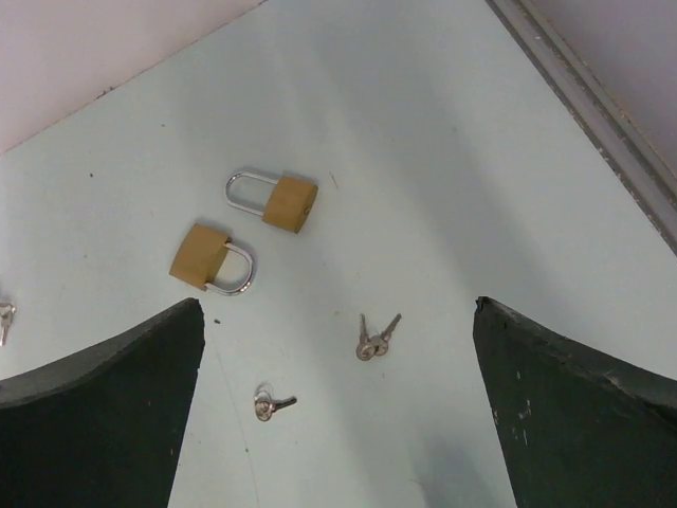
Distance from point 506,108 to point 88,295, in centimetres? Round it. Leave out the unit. 53
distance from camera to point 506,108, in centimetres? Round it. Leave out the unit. 47
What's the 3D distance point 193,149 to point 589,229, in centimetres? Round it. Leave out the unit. 46
